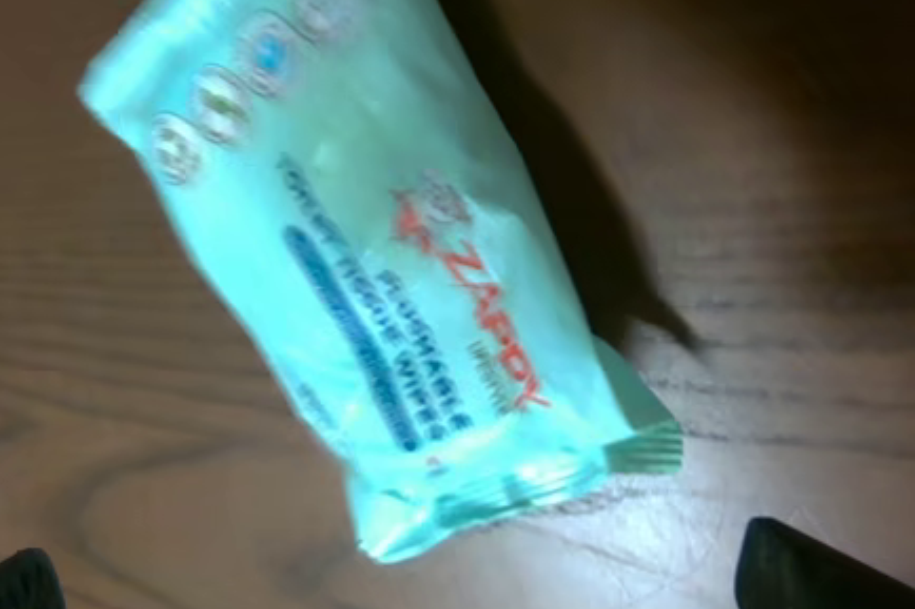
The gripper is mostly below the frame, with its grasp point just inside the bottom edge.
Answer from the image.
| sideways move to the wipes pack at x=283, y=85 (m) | left: 0.016 |
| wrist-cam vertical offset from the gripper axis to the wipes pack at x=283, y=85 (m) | up: 0.063 |
